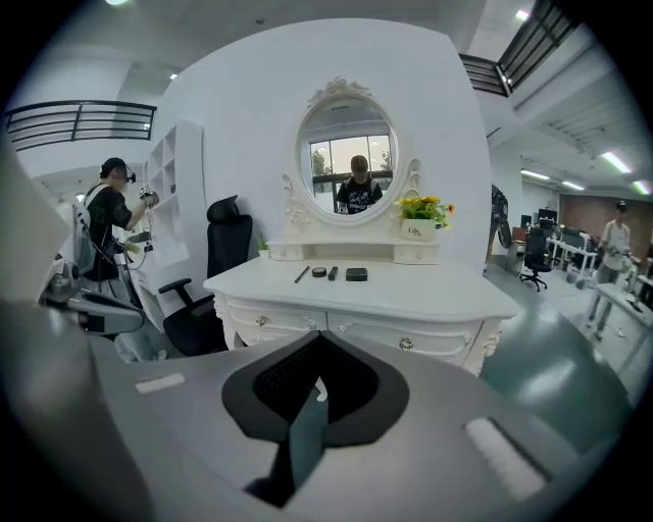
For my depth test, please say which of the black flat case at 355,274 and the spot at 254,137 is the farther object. the spot at 254,137
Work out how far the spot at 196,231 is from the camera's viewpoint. 951 mm
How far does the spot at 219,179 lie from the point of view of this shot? 906 mm
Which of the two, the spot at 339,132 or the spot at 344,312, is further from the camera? the spot at 339,132
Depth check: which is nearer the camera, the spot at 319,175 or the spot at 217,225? the spot at 319,175
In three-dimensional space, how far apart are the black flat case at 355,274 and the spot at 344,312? 120 mm
